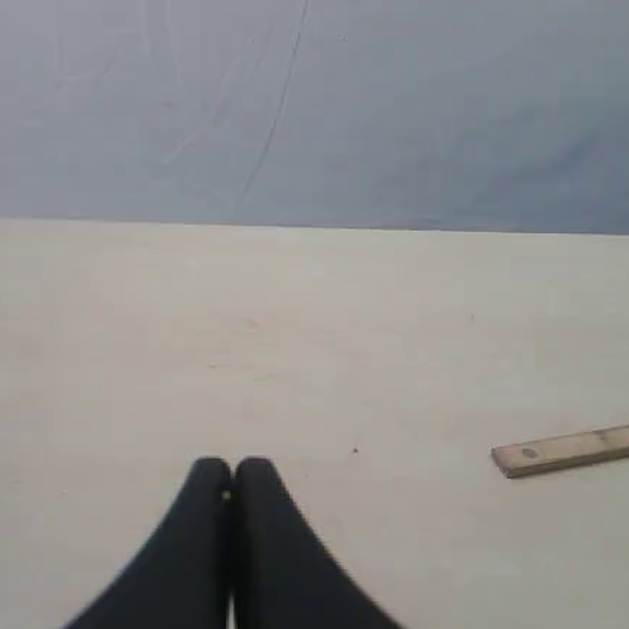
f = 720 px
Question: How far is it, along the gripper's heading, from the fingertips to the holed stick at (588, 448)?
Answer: around 25.3 cm

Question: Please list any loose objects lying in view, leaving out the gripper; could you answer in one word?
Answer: Stick

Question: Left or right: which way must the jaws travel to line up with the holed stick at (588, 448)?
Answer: right

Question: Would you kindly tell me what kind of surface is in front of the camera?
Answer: It is a flat, pale, light beige surface.

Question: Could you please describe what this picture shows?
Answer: A flat wooden strip with a dark oval mark near its end lies at the right side of a pale surface, with dark gripper fingers at the bottom and a grey-blue backdrop behind.

